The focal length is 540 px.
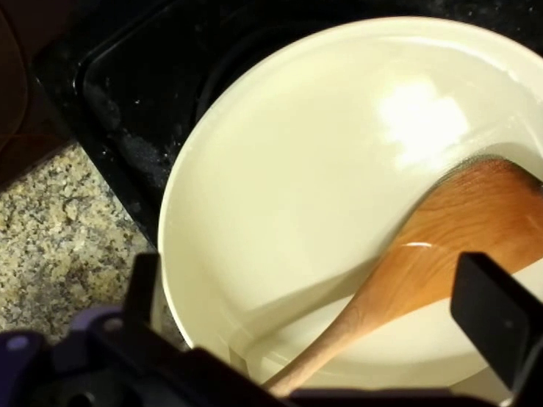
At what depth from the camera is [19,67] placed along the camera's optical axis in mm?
1285

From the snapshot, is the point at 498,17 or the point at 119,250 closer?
the point at 498,17

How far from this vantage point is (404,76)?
358 millimetres

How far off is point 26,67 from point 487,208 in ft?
4.011

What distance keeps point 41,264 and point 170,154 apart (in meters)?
0.190

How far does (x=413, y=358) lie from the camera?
1.400 feet

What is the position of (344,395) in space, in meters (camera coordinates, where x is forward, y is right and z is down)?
(0.098, 0.013, 0.035)

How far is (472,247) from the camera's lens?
38.5 centimetres

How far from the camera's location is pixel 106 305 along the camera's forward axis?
50.0 cm

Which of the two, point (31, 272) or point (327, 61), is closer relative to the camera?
point (327, 61)

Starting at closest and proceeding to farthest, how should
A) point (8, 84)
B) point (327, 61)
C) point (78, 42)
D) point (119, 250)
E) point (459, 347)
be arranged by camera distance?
point (327, 61) → point (78, 42) → point (459, 347) → point (119, 250) → point (8, 84)

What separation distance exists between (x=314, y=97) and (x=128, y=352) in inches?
11.26

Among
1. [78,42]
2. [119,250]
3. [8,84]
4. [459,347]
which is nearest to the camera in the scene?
[78,42]

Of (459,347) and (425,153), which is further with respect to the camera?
(459,347)

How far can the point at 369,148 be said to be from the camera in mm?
381

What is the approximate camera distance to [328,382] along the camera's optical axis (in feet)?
1.395

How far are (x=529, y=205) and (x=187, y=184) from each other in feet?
0.743

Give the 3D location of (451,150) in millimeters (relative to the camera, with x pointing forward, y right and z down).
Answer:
(381, 120, -35)

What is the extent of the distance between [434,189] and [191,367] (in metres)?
0.318

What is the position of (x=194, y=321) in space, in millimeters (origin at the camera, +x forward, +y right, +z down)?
(382, -56, 85)

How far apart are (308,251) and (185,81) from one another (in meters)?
0.153

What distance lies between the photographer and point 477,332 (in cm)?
15.3

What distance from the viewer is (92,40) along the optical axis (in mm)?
373
